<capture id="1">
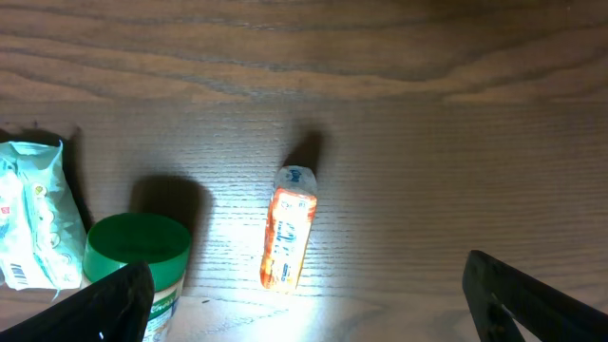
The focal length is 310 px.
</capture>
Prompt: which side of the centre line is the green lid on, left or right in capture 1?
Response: left

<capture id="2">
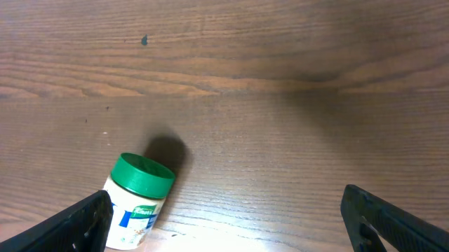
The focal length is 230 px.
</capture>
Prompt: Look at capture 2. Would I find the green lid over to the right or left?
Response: left

